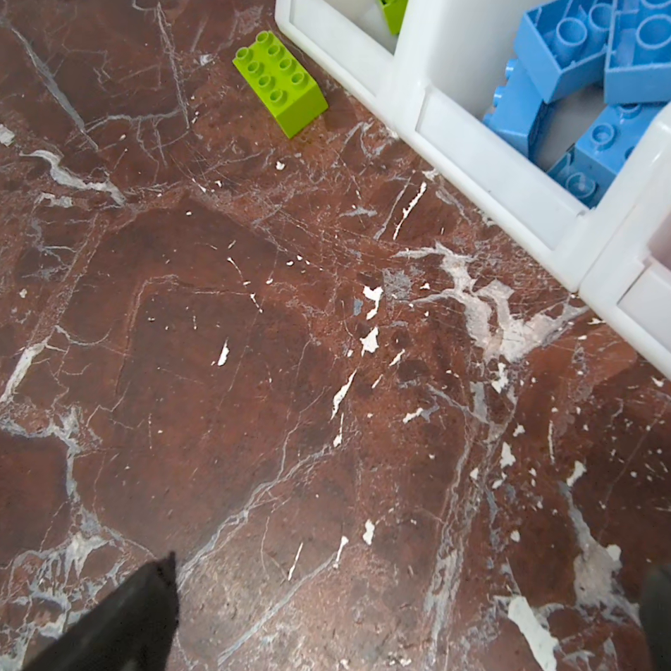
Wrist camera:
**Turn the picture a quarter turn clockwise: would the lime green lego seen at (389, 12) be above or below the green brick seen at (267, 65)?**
Below

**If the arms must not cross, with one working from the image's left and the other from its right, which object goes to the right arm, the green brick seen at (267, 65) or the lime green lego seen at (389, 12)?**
The lime green lego

